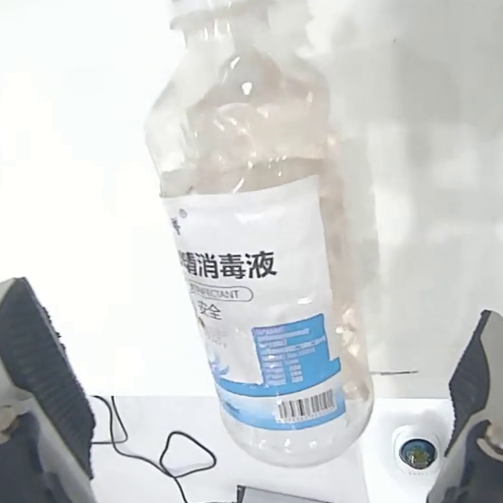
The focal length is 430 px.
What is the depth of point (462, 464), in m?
0.08
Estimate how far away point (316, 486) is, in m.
1.21
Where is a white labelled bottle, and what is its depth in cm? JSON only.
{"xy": [242, 145], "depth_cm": 12.1}
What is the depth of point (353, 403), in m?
0.17
